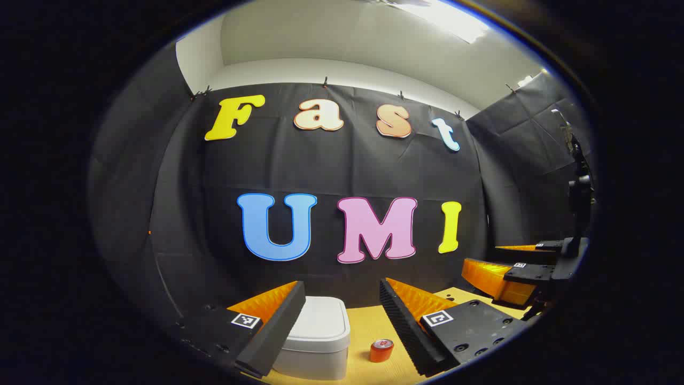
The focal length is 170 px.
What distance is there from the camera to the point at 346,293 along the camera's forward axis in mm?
664

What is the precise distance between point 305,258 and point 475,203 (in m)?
0.948

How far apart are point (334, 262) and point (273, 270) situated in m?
0.272

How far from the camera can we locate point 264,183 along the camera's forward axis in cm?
65.3

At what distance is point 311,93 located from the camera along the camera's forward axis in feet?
2.395

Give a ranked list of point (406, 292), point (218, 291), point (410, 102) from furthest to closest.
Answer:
point (410, 102), point (218, 291), point (406, 292)

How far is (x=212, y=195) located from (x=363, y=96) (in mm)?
949

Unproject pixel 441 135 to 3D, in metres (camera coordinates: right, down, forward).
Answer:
(0.569, -0.404, 0.798)

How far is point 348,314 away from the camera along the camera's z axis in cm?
63.2

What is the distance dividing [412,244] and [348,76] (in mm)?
1379

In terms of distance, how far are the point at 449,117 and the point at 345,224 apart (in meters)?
1.011

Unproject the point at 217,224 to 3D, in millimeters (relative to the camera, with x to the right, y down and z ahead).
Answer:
(-558, 135, 609)

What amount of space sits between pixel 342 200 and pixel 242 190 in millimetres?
429

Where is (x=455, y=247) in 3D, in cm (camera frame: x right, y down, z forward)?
(59.5, 29.5, 72.0)

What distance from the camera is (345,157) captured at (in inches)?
27.93

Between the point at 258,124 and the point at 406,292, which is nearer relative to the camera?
the point at 406,292

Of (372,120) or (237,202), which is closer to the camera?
(237,202)

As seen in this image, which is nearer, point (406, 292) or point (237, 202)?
point (406, 292)

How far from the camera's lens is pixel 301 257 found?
655mm

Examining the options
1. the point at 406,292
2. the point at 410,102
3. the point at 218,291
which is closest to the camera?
the point at 406,292

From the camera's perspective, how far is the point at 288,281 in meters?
0.635

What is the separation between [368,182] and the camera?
712 millimetres

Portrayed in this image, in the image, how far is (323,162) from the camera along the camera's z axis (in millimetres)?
696
